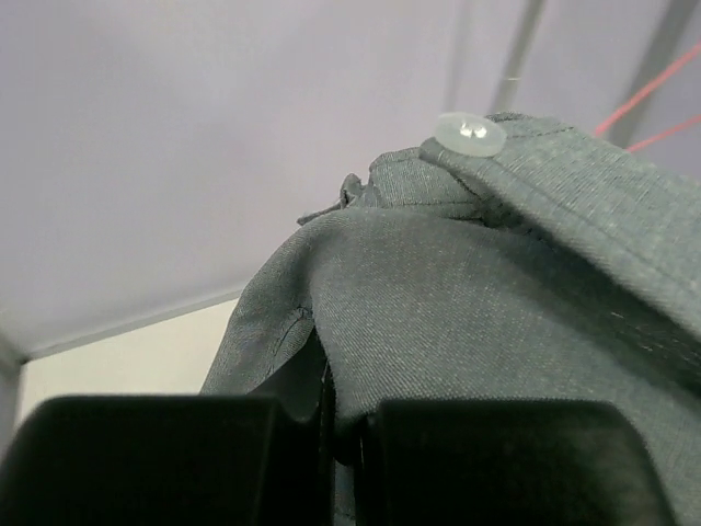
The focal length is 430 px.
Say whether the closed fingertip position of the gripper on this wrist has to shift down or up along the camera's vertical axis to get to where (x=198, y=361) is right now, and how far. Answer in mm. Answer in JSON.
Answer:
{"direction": "down", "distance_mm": 126}

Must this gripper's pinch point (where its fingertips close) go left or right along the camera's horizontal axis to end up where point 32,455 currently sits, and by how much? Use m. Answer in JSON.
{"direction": "left", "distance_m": 0.022}

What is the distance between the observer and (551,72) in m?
0.724

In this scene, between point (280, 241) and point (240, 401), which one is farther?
point (280, 241)

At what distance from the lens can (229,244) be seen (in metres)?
0.693

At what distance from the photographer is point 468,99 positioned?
69.1cm

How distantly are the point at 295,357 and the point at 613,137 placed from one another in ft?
3.389

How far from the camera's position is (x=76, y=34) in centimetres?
43.5

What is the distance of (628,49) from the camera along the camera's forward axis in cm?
76.0

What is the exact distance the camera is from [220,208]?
2.106ft

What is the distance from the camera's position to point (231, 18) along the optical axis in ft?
1.580

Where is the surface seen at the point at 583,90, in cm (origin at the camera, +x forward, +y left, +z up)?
(78.3, -42.8, 32.7)

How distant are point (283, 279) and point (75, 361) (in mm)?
705

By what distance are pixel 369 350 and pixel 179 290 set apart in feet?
2.290

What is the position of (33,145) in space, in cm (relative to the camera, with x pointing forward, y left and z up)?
(48.5, 36.6, 14.0)

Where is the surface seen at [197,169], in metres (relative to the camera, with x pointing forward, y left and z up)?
(0.584, 0.212, 0.134)

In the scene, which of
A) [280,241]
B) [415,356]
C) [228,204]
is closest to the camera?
[415,356]

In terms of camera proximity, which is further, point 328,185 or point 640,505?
point 328,185

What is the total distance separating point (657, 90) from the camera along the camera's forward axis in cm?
80.1

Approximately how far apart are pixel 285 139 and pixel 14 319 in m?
0.481

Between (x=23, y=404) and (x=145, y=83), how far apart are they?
49.1cm

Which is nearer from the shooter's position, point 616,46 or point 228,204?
point 228,204

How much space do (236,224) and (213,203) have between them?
55 millimetres

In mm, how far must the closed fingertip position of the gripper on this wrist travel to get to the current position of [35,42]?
488

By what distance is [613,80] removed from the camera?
2.619 ft

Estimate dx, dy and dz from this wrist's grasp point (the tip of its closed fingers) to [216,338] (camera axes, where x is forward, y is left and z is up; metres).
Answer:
(0.542, 0.218, -0.096)

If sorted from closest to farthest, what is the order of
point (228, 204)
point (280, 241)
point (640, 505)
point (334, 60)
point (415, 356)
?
point (640, 505), point (415, 356), point (334, 60), point (228, 204), point (280, 241)
